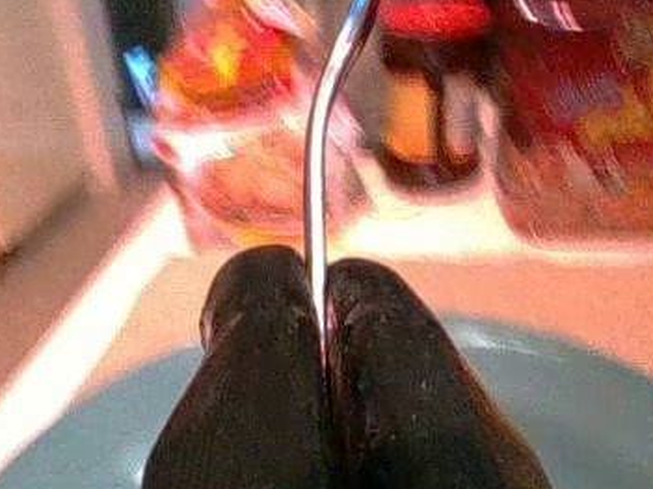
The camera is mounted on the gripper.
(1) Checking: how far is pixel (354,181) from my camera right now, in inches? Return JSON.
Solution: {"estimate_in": 15.8}
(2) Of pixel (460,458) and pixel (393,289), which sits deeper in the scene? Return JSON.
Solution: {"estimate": "pixel (393,289)"}
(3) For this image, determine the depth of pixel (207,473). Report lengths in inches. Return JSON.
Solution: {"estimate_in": 2.4}
